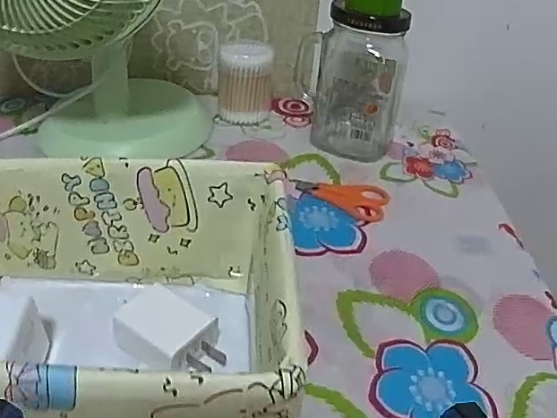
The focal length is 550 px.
In a left-right flipped copy of this picture, which side would the white block @ (x=8, y=329) be on relative to the cotton-swab jar @ (x=245, y=83), right or left? right
Which direction of camera yaw, left or right, would take the white block @ (x=8, y=329) farther from the middle of the image? right
If you slide a sheet of paper down over the printed photo from its top edge, which of the cotton-swab jar @ (x=245, y=83) or the white plug charger @ (x=167, y=331) gets hidden first? the cotton-swab jar
Suppose a camera move to centre the white plug charger @ (x=167, y=331) is too small. Which side of centre will the white plug charger @ (x=167, y=331) still be on, right or left? left
Suppose the lens is sharp at the distance of the cotton-swab jar @ (x=245, y=83). Is the white block @ (x=8, y=329) blurry from being behind the focus or in front of the focus? in front of the focus
